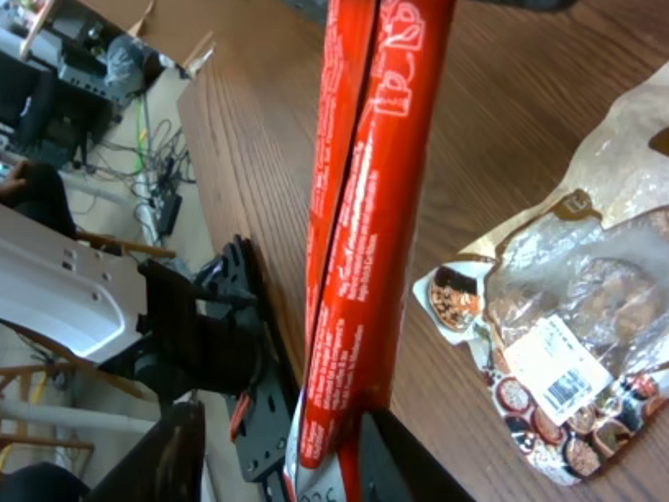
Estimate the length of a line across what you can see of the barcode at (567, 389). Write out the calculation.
True span: about 2.1 cm
Endpoints: (551, 403), (582, 378)
Apparent span = sqrt((582 - 551)^2 + (403 - 378)^2) = 40 px
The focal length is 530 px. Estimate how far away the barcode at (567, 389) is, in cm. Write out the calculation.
Distance from the camera = focal length * true span / apparent span = 530 * 2.1 / 40 = 27.8 cm
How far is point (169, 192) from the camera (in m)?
3.245
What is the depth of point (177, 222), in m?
3.077
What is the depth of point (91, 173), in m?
4.220
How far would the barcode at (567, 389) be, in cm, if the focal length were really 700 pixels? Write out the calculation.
Distance from the camera = focal length * true span / apparent span = 700 * 2.1 / 40 = 36.8 cm
